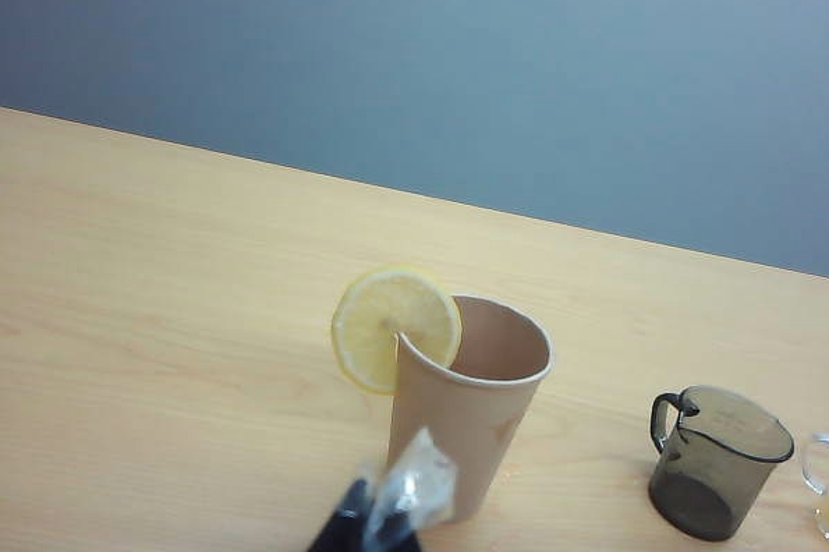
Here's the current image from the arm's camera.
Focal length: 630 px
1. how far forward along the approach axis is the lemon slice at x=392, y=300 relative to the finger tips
173 millimetres
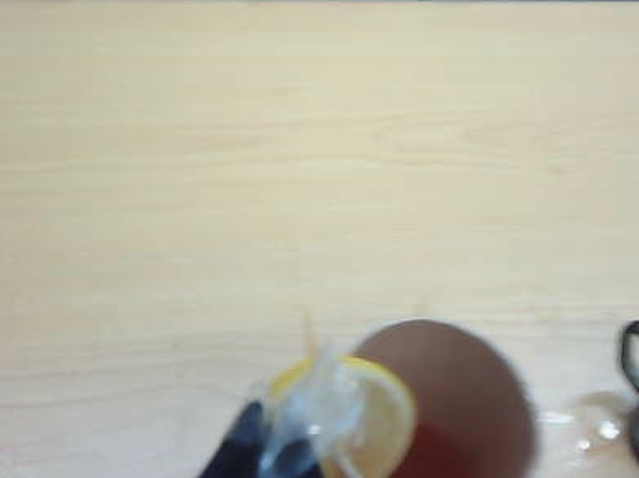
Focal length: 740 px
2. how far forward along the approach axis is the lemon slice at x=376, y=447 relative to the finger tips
100 millimetres
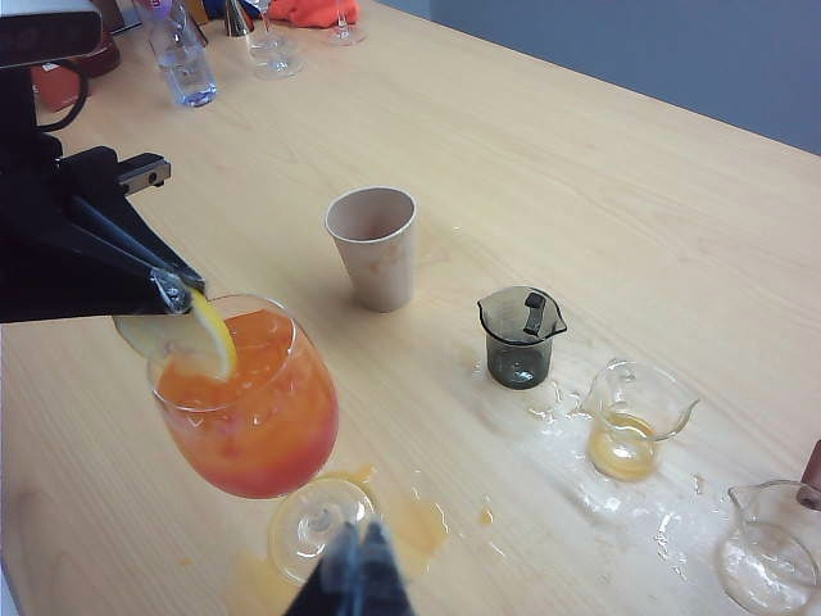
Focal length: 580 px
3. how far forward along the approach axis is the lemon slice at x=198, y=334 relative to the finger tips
142 millimetres
